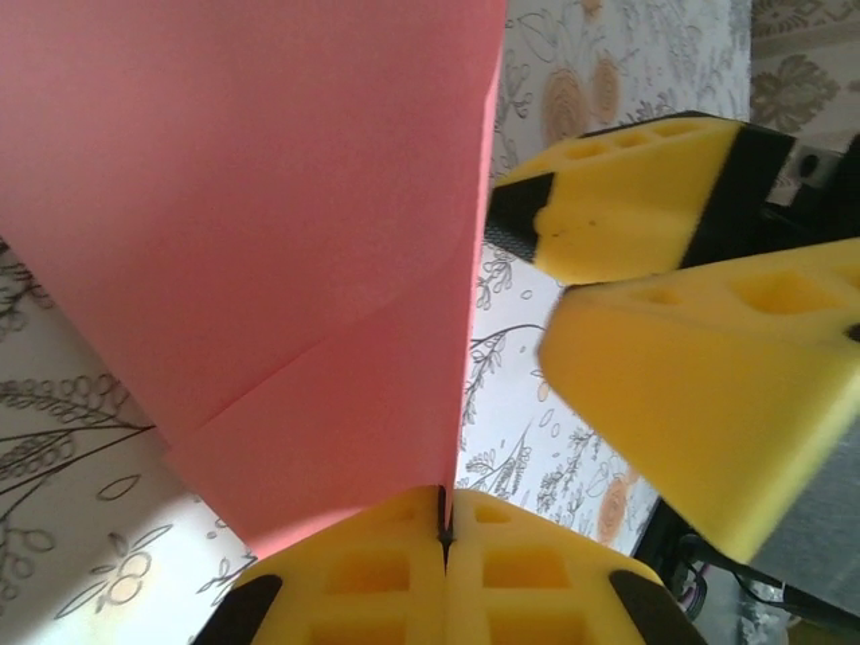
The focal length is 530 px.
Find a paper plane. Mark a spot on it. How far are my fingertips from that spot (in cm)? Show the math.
Where the fingertips would meet: pixel (444, 514), depth ~ 9.4 cm
Paper plane: pixel (269, 242), depth ~ 9.5 cm
Forward = object depth - fingertip depth = 9.5 - 9.4 = 0.1 cm
Right of the fingertips ~ -3.2 cm
Down from the fingertips ~ -4.9 cm
Total distance = sqrt(forward**2 + right**2 + down**2) = sqrt(0.1**2 + (-3.2)**2 + (-4.9)**2) = 5.9 cm
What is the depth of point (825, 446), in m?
0.061
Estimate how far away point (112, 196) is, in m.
0.080
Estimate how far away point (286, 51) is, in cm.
9.0
